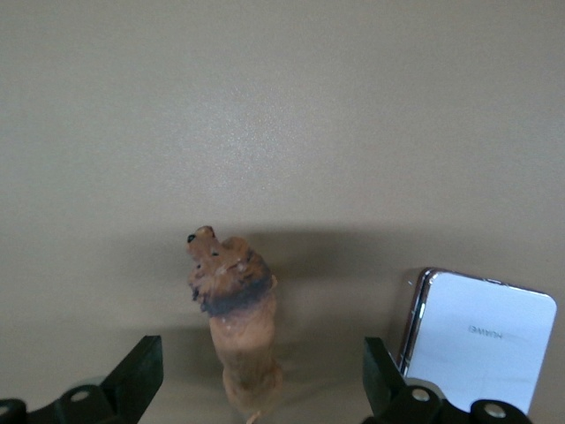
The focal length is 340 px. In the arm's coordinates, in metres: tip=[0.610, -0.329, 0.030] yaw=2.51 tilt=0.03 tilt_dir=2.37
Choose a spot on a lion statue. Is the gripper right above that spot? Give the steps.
Lion statue: at (234, 323)
Going straight down, the gripper lands at: (263, 345)
Gap right in the picture: about -0.012 m
Gap up in the picture: about 0.018 m
Picture right, in the arm's axes = (cos(yaw), sin(yaw)) = (cos(2.51), sin(2.51)) = (-0.807, 0.590)
Picture up, in the arm's axes = (-sin(yaw), cos(yaw)) = (-0.590, -0.807)
Move = gap right * picture right + gap up * picture up = -0.012 * (-0.807, 0.590) + 0.018 * (-0.590, -0.807) = (-0.001, -0.022) m
Goal = tip + move = (0.610, -0.329) + (-0.001, -0.022) = (0.609, -0.351) m
Distance to move = sqrt((-0.001)^2 + (-0.022)^2) = 0.022 m
Lined up (within 0.02 m)? 0.022 >= 0.02, so no
